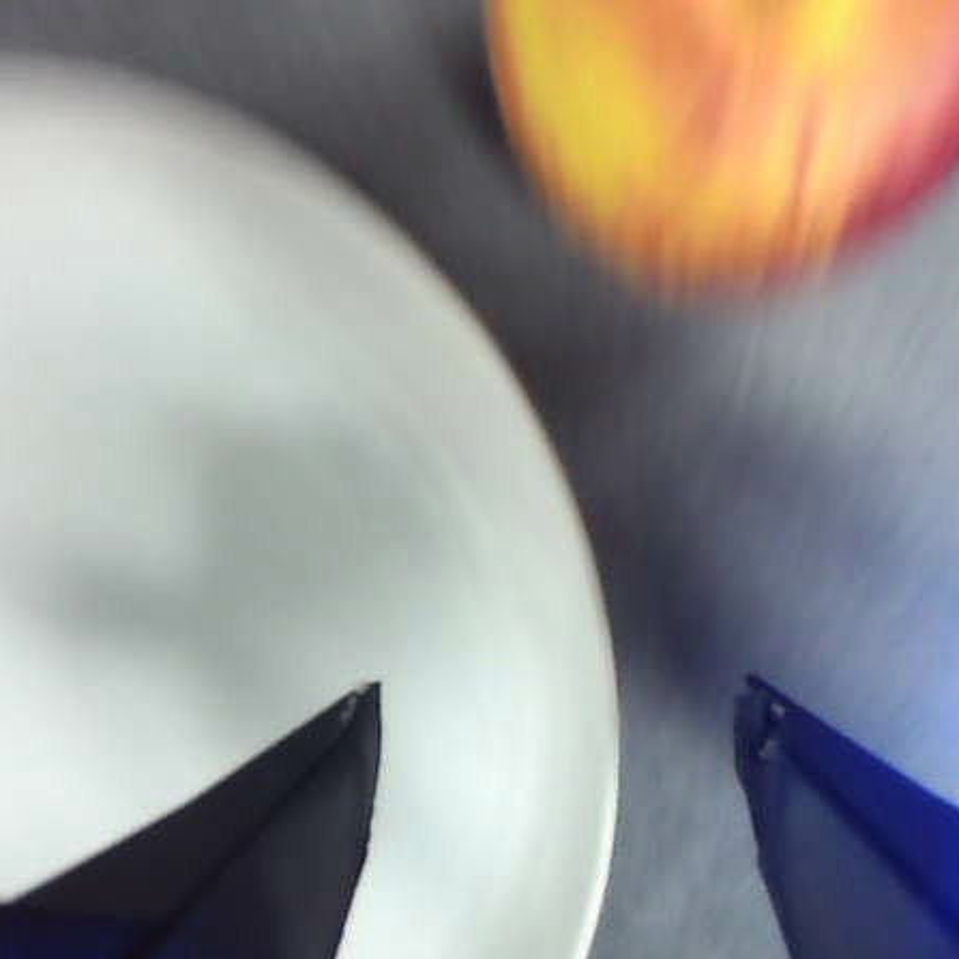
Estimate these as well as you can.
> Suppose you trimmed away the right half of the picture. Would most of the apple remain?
no
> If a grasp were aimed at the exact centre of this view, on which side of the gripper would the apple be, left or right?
right
